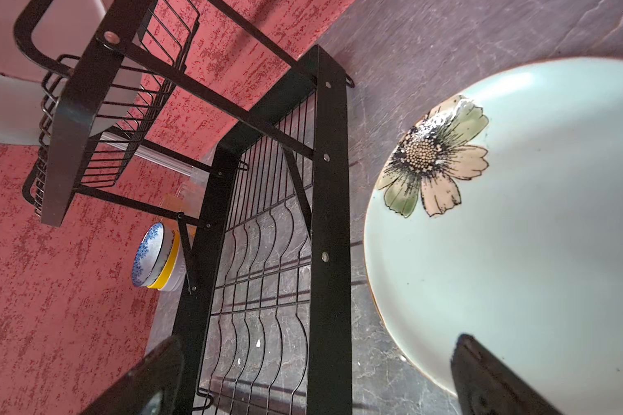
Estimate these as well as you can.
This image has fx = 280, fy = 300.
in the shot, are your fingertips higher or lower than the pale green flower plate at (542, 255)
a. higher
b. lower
b
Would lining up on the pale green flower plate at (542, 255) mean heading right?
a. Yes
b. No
a
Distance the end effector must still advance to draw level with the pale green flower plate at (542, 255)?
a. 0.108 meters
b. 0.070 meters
b
